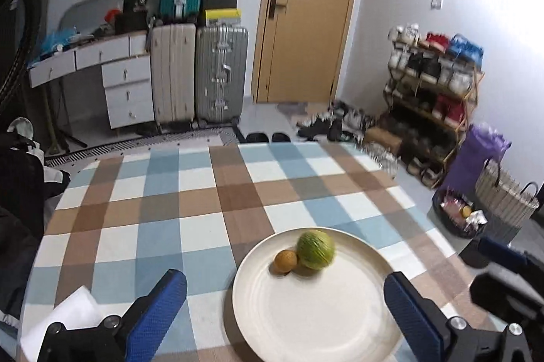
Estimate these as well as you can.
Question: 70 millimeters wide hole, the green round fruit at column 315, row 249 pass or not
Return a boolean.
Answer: True

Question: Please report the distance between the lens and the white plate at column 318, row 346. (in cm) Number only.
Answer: 21.2

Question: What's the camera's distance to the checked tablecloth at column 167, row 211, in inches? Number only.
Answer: 13.1

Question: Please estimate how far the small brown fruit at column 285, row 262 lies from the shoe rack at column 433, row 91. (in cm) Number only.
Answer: 164.4

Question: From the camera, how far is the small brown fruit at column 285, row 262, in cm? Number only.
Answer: 26.5

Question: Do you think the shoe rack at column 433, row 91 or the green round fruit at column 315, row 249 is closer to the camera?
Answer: green round fruit

